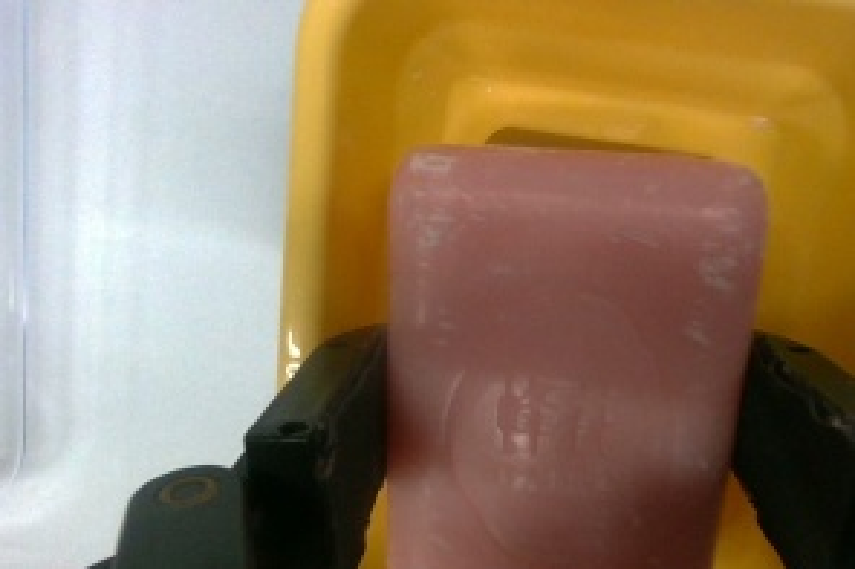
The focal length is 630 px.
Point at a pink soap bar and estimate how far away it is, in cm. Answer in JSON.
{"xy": [576, 255], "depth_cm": 7.2}
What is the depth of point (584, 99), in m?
0.107
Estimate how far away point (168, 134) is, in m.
0.124
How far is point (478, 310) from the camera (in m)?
0.075
